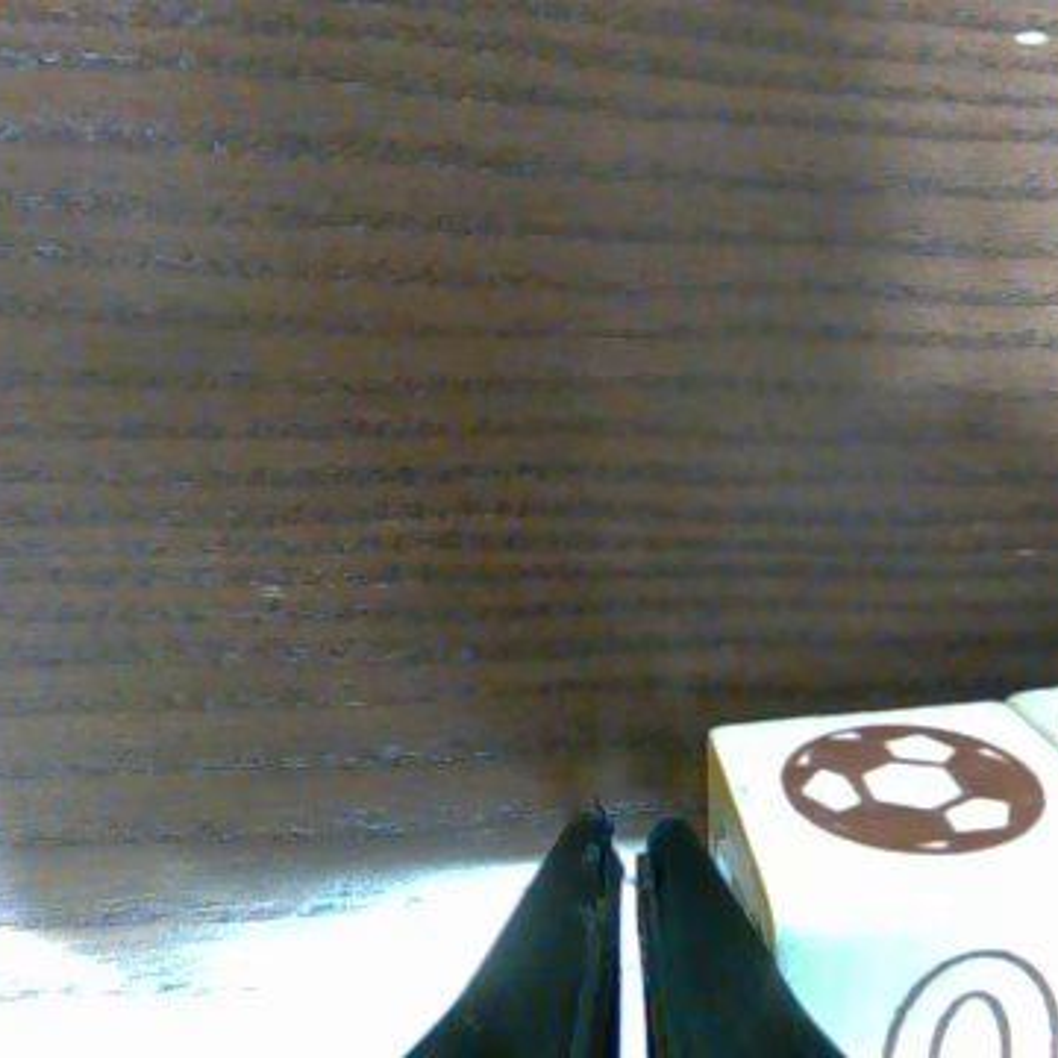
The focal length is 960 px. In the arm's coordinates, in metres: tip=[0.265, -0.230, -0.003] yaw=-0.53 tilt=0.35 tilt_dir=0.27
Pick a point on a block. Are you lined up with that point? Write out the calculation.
Block: pixel (956, 891)
Where the gripper would land: (606, 832)
Offset right in the picture: about 0.019 m
Offset up in the picture: about 0.011 m (measured in the arm's xy plane; from this camera angle, the point appears below the landing spot)
Picture right, in the arm's axes = (cos(yaw), sin(yaw)) = (cos(-0.53), sin(-0.53)) = (0.863, -0.506)
Picture up, in the arm's axes = (-sin(yaw), cos(yaw)) = (0.506, 0.863)
Move = offset right * picture right + offset up * picture up = 0.019 * (0.863, -0.506) + 0.011 * (0.506, 0.863) = (0.022, 0.000) m
Target = tip + move = (0.265, -0.230) + (0.022, 0.000) = (0.287, -0.230) m
Length of the move = sqrt(0.022^2 + 0.000^2) = 0.022 m
Lined up (within 0.02 m)? 0.022 >= 0.02, so no
